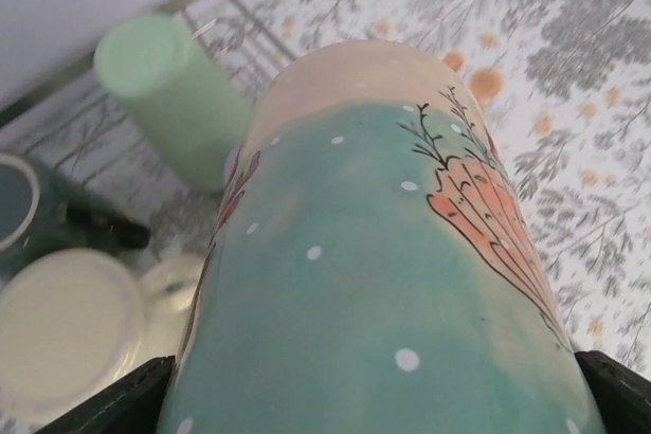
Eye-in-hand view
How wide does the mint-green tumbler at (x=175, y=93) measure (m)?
0.07m
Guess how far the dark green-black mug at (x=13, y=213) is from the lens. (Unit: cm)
29cm
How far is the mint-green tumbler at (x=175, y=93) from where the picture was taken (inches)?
11in
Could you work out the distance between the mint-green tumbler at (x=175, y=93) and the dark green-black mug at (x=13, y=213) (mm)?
134mm
